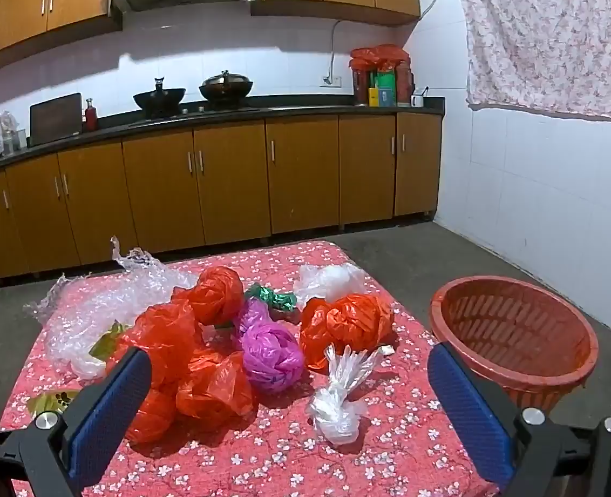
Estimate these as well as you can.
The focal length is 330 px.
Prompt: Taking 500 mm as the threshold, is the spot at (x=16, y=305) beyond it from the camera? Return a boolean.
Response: True

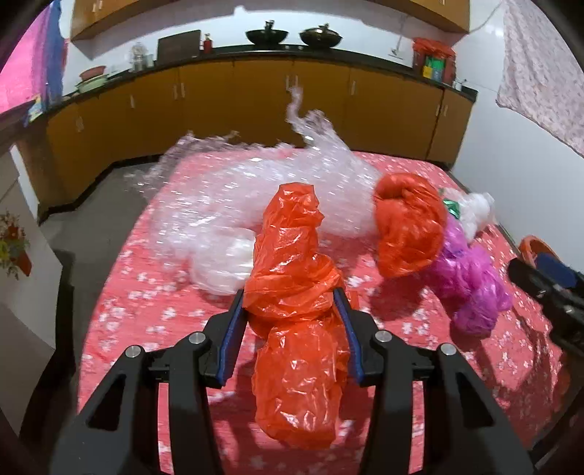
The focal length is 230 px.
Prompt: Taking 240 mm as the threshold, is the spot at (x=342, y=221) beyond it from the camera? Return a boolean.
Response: False

